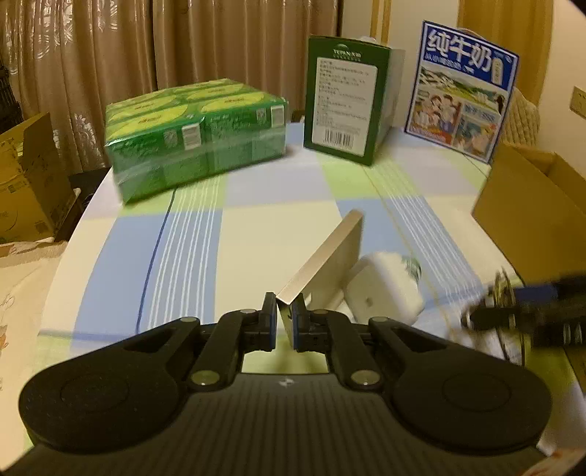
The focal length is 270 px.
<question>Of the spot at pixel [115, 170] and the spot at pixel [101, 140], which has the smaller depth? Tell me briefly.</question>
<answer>Closer: the spot at pixel [115, 170]</answer>
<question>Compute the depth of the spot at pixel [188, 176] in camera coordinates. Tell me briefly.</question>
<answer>Maybe 356 mm.</answer>
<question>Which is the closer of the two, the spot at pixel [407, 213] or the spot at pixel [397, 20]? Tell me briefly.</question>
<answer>I'd say the spot at pixel [407, 213].</answer>
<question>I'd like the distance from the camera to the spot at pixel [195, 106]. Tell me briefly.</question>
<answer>About 350 mm from the camera.</answer>
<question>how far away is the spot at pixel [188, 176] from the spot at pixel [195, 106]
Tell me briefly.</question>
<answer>roughly 106 mm</answer>
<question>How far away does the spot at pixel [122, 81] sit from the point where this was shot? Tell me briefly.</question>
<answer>Close to 1019 mm.</answer>
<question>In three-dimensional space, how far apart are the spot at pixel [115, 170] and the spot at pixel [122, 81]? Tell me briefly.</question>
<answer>Around 1159 mm, point to point.</answer>
